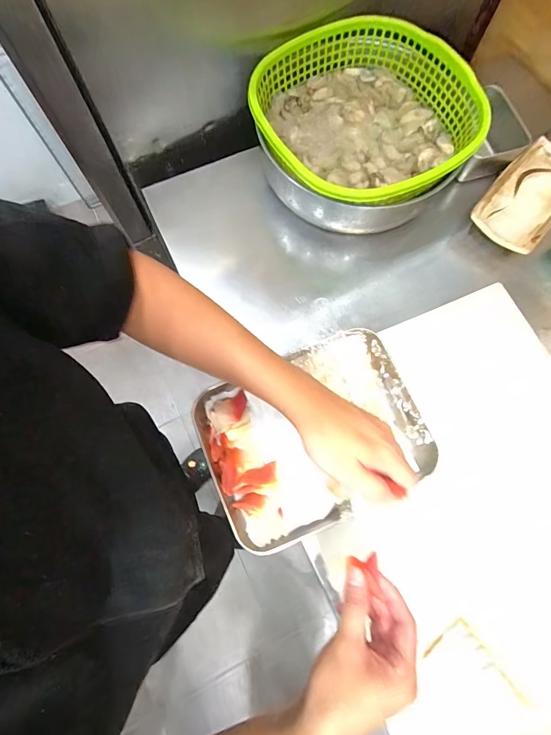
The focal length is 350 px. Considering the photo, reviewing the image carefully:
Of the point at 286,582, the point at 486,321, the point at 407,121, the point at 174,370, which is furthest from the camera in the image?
the point at 174,370

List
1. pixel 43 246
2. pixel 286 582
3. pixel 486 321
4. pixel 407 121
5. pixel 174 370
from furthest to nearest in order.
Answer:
pixel 174 370 → pixel 286 582 → pixel 407 121 → pixel 486 321 → pixel 43 246

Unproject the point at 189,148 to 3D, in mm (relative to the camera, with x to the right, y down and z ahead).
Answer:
(-152, -388, 610)

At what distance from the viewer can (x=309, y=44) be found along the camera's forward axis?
53.2cm

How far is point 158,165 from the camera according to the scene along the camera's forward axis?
62.1 centimetres

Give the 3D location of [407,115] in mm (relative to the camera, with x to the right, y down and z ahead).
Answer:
(216, -415, 572)

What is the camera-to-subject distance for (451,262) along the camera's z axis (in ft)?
2.023

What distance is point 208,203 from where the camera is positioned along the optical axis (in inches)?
23.94

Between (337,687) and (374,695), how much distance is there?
0.029 m

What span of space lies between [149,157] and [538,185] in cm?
65.5

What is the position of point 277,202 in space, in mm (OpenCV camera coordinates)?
(3, -276, 579)

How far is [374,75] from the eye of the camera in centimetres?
58.7

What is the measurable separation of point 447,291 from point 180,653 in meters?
1.304

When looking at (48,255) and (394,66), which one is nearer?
(48,255)

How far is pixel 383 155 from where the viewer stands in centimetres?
54.7

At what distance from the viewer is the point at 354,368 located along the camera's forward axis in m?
0.449

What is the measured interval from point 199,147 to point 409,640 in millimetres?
729

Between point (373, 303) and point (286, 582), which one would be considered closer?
point (373, 303)

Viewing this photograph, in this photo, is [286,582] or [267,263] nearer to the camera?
[267,263]

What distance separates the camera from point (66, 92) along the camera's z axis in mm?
460

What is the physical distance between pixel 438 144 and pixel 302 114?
0.220 meters

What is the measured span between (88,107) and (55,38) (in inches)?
3.56

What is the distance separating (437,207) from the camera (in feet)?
2.112
